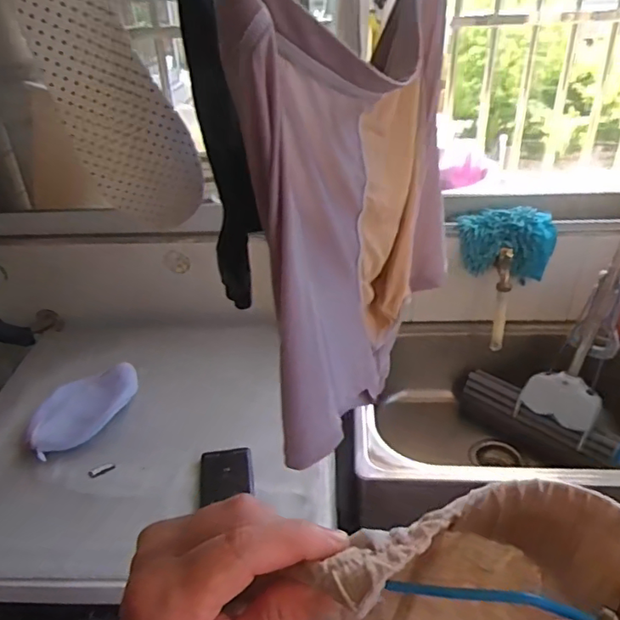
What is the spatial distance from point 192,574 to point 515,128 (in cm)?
160.7

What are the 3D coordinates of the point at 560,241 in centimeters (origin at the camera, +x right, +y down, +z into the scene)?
(48.4, -13.1, 109.3)

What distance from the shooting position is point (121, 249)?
1.109 metres

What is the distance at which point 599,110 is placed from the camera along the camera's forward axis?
153.3 cm

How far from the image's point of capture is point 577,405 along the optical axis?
1.042m

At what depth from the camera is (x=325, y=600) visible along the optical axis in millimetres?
208

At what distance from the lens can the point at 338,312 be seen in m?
0.457

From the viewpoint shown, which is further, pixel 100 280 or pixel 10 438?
pixel 100 280

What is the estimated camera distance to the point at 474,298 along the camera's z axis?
111.7 cm

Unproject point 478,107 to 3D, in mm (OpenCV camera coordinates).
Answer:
(451, -542, 1531)

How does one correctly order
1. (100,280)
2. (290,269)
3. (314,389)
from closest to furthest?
(290,269) → (314,389) → (100,280)

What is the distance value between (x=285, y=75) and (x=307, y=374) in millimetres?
187

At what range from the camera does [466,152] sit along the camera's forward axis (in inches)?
57.99

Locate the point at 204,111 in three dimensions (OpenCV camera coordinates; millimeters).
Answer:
(-66, -123, 347)

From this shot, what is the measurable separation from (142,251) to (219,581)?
100.5 cm

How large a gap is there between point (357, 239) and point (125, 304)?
0.770 metres

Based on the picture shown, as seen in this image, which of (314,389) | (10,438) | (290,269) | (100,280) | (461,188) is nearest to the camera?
(290,269)

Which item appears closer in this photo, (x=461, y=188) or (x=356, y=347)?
(x=356, y=347)

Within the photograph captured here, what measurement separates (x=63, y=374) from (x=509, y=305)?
2.906 ft

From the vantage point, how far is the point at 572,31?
1460 millimetres

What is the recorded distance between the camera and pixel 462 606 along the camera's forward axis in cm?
23.2

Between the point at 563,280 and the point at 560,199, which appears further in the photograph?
the point at 560,199

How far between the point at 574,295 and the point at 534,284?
82 millimetres
